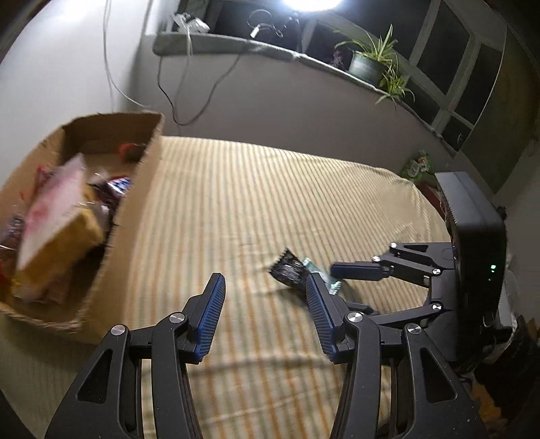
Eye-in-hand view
estimated depth of the surface at (x=151, y=256):
16 cm
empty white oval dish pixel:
not visible
the potted plant at (x=367, y=64) depth from viewpoint:
52 cm
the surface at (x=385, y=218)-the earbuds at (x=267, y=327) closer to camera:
no earbuds in this image
